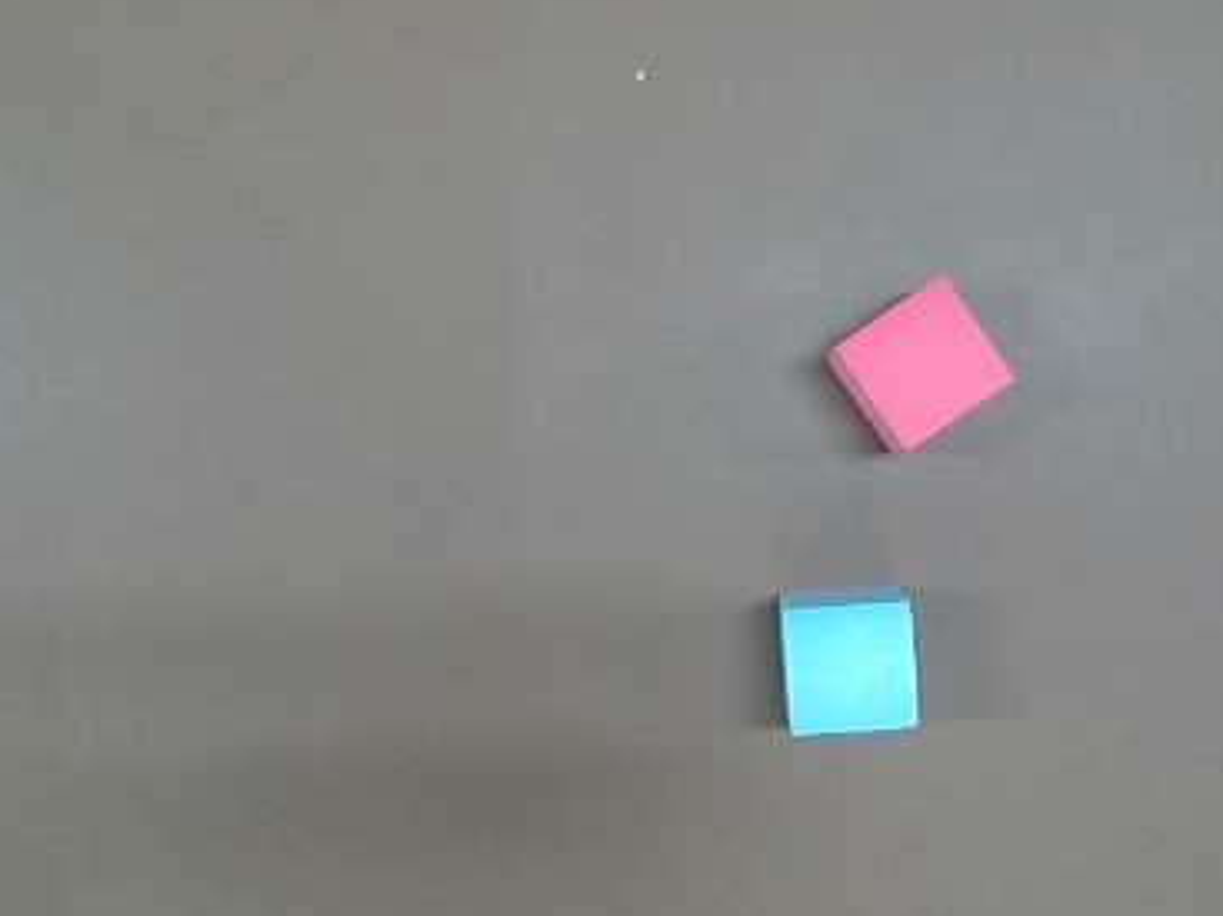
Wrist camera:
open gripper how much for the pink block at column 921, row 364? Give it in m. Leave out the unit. 0.065
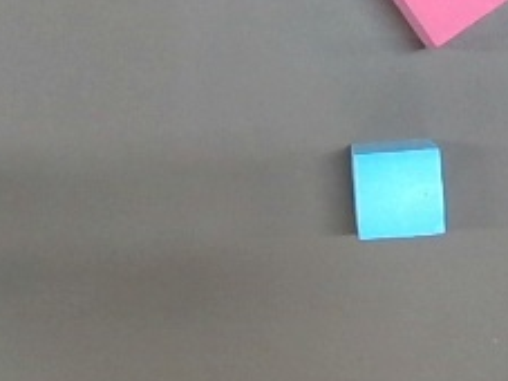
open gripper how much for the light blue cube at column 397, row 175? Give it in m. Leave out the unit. 0.060
